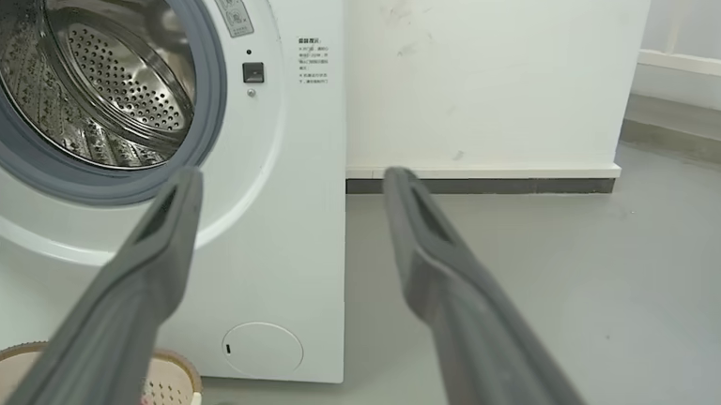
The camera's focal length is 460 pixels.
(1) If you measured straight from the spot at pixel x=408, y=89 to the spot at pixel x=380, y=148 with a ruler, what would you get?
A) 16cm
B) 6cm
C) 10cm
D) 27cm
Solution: A)
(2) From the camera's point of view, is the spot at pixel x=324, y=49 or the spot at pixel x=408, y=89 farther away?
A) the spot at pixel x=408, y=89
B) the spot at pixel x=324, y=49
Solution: A)
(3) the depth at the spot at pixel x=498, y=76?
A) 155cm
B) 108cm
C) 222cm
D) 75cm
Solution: B)
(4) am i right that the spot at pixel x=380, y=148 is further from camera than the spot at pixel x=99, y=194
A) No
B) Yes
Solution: B)
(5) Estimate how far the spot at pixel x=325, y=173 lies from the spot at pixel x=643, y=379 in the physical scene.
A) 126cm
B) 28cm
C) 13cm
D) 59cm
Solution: D)
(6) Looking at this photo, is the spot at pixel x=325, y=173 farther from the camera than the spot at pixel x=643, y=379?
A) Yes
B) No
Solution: B)
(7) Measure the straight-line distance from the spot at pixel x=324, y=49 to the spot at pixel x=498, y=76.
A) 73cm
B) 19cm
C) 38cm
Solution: A)
